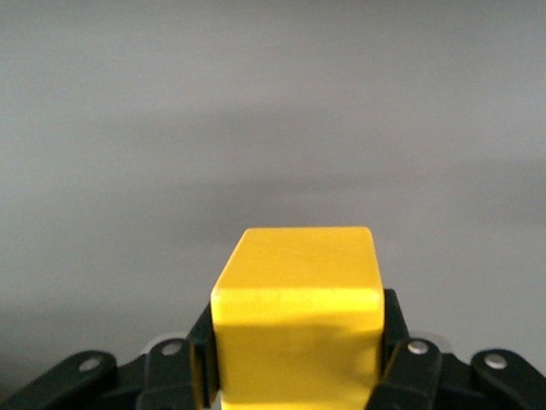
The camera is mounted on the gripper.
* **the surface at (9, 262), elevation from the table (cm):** 0.0
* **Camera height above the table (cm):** 34.1
